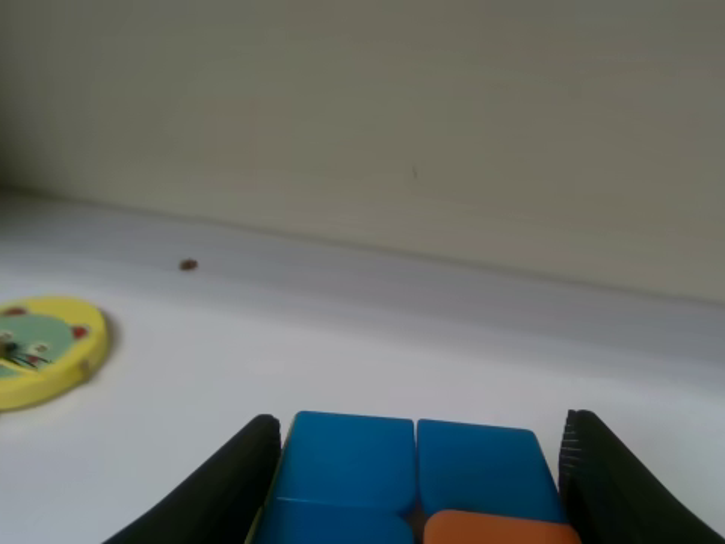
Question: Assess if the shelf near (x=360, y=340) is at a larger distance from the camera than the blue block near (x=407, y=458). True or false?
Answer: True.

